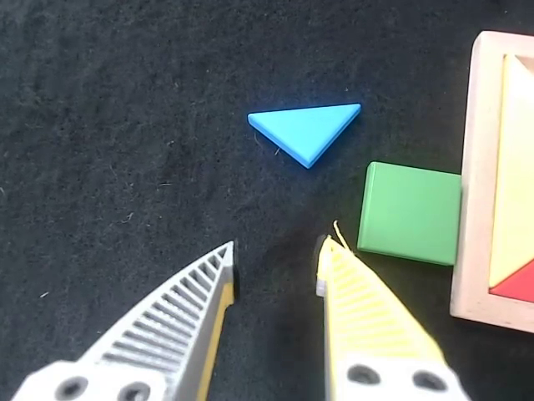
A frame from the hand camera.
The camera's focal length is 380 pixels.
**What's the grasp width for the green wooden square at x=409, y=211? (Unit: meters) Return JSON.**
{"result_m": 0.035}

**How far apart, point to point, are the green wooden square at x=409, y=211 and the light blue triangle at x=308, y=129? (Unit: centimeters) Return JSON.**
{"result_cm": 5.2}

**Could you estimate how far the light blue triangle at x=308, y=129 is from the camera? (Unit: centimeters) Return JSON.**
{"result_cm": 15.9}

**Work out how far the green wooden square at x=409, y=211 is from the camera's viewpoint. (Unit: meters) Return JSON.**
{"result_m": 0.145}

